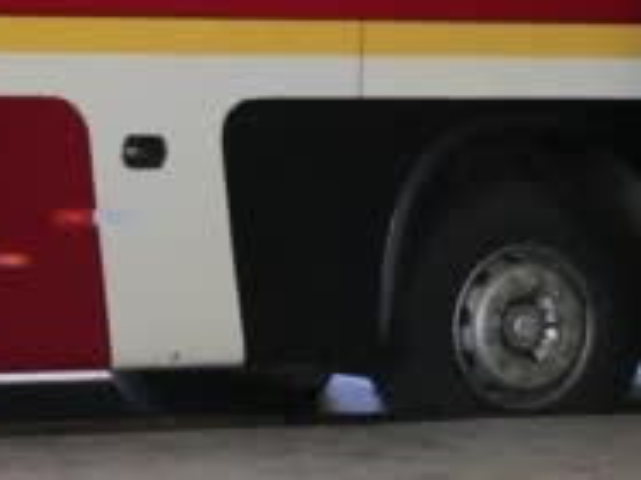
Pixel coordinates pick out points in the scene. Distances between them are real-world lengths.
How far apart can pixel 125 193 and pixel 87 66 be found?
447mm

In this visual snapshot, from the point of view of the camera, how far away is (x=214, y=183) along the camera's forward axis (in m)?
11.3

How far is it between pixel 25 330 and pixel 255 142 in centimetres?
102

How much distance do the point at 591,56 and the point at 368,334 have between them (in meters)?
1.28

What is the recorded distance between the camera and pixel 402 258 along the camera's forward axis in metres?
11.7

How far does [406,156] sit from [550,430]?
110cm

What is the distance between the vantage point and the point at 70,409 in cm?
1278

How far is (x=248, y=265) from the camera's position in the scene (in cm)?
1143

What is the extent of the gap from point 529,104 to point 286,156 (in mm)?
943

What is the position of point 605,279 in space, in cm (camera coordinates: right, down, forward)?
(103, 14, 1197)

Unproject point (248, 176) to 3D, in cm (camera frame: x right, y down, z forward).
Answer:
(-25, -22, 1140)

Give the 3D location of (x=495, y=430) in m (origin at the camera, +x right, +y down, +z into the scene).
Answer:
(0.62, 0.67, 11.73)

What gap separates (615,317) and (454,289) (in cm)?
65

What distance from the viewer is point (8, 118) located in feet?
36.5

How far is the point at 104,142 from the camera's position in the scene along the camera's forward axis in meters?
11.2

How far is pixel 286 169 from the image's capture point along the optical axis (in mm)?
11459

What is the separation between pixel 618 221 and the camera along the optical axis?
12.0 m

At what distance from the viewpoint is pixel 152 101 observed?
11.3 m
